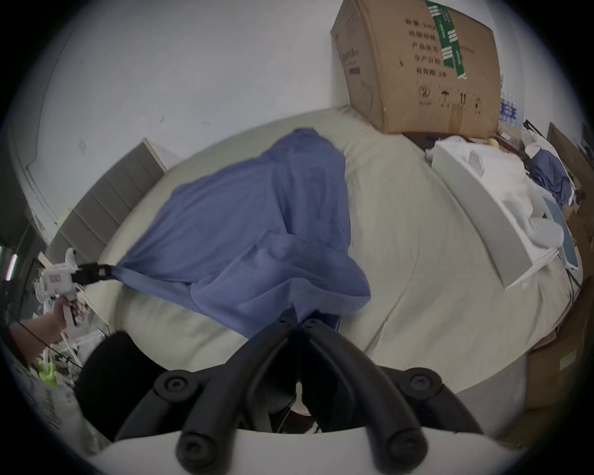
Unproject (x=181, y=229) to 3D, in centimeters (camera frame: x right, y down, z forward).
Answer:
(-27.1, -1.9, 35.8)

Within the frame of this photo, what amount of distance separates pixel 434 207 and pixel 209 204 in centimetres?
45.6

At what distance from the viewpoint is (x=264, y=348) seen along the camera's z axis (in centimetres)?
6.6

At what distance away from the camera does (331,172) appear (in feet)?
1.00

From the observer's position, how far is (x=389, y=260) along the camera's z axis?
194 millimetres

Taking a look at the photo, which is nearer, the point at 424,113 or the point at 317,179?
the point at 317,179

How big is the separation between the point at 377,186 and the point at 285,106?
93.6 centimetres

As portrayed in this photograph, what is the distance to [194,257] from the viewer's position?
0.28 m

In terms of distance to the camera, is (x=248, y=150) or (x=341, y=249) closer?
(x=341, y=249)

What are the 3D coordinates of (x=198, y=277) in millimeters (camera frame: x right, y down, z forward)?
(-154, 61, 243)

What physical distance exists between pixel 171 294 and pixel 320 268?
0.23m

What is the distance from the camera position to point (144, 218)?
1.870 ft

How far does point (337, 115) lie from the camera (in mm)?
671

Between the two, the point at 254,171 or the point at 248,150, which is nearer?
the point at 254,171

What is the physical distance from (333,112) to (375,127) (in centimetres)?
37.6

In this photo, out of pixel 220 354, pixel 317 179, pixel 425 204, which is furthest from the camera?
pixel 317 179

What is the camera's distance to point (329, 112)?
749mm

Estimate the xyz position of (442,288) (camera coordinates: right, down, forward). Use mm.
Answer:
(166, 58, 150)

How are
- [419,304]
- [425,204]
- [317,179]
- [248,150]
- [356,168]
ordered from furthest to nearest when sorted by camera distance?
[248,150] → [356,168] → [317,179] → [425,204] → [419,304]

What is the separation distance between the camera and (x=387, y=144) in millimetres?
381

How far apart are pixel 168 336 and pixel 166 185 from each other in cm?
89.2

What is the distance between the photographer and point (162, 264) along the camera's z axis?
0.30 meters

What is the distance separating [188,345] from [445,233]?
1.280 feet
